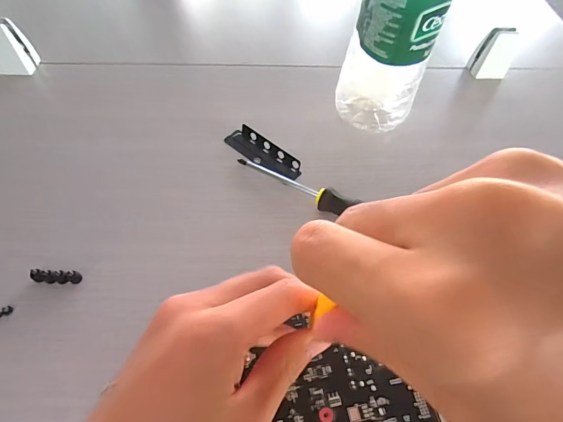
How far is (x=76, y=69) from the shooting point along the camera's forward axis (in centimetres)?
47.7

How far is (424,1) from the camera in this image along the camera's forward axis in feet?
0.93

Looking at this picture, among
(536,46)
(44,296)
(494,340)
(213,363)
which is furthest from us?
(536,46)

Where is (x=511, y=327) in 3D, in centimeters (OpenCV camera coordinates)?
(4.3, 2.2, 6.6)

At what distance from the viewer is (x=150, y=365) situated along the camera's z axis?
0.14 meters

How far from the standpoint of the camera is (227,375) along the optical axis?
0.454 ft

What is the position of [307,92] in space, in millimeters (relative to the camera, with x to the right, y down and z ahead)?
(32, -151, 453)

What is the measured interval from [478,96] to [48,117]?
0.55 meters

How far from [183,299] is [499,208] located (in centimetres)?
13.1

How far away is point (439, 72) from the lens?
50.2 cm

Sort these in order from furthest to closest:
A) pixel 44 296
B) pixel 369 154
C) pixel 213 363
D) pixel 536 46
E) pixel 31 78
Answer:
1. pixel 536 46
2. pixel 31 78
3. pixel 369 154
4. pixel 44 296
5. pixel 213 363

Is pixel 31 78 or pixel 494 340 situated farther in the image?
pixel 31 78

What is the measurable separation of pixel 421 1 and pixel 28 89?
46.3cm

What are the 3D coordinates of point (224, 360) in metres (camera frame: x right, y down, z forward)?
(-0.022, 0.057, 0.137)

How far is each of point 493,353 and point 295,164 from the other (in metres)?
0.32

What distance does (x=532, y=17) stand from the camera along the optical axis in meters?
0.60

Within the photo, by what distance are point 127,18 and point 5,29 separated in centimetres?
17.1

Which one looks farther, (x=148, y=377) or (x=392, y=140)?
(x=392, y=140)

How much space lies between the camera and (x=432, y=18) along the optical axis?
299 mm

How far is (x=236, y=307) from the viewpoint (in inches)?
5.76

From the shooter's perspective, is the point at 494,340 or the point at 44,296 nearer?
the point at 494,340

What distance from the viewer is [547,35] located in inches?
22.18

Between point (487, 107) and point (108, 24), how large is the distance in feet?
1.81
